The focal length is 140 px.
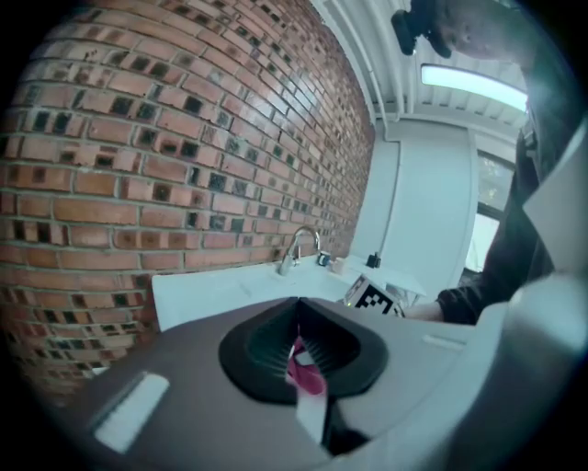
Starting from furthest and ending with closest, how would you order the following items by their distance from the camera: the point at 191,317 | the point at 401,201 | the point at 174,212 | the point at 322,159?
the point at 401,201 > the point at 322,159 > the point at 174,212 > the point at 191,317

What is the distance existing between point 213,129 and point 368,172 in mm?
1885

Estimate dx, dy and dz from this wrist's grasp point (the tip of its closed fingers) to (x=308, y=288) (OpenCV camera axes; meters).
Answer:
(0.055, 0.215, 0.514)

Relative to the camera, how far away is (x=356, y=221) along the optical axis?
1.641 meters

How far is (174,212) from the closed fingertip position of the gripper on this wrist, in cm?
38.8

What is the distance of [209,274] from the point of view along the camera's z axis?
40.7 cm

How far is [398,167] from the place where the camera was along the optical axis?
4.764 feet

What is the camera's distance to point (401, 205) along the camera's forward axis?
1.421 m

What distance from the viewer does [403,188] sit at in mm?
1412

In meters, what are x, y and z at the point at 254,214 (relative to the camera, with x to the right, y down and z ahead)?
(-0.149, -0.063, 0.505)

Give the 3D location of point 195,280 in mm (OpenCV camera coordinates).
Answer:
(-306, 149, 360)

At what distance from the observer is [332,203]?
99.3 cm

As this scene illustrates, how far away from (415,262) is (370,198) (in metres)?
0.972

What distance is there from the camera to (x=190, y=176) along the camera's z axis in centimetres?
30.3

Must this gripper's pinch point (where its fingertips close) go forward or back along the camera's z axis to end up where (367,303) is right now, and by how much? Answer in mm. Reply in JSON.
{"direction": "forward", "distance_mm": 66}

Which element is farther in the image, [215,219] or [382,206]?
[382,206]

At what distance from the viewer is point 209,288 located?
1.213 ft

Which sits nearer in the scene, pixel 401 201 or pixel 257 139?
pixel 257 139

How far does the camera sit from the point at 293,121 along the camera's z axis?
50.8 centimetres

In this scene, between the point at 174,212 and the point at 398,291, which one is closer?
the point at 174,212

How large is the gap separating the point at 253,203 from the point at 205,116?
0.315 meters

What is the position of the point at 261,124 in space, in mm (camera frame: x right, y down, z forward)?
(-117, -374, 407)

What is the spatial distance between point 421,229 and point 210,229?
6.391 feet

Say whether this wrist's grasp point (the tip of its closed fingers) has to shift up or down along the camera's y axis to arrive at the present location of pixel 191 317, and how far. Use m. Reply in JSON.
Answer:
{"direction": "down", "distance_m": 0.161}

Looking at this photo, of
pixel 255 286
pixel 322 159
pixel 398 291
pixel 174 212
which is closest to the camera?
pixel 174 212

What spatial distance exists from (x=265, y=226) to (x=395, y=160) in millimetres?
1950

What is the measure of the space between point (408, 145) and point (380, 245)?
139.7cm
